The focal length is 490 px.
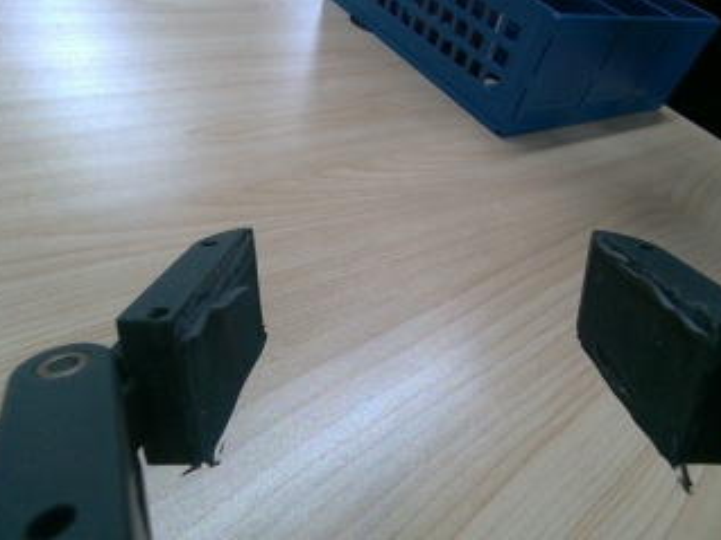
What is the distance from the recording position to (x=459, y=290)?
236mm

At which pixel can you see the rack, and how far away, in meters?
(543, 55), 0.311 meters

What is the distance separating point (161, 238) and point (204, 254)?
0.140 m

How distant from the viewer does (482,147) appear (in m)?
0.339

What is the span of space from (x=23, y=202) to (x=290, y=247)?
4.46 inches

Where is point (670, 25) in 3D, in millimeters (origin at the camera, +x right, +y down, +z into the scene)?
(245, -194, 370)

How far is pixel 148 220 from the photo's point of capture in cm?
22.5

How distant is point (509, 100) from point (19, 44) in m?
0.308

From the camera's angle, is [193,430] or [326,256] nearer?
[193,430]

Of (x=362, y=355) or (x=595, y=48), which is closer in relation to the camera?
(x=362, y=355)

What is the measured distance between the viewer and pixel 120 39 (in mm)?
329

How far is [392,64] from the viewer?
0.400 meters

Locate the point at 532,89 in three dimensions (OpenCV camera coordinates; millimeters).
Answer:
(119, -125, 330)

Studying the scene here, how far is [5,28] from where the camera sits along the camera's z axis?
0.308m

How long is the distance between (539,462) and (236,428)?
112mm

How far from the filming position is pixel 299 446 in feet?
0.552

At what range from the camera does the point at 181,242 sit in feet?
0.721

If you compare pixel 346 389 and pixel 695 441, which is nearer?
pixel 695 441
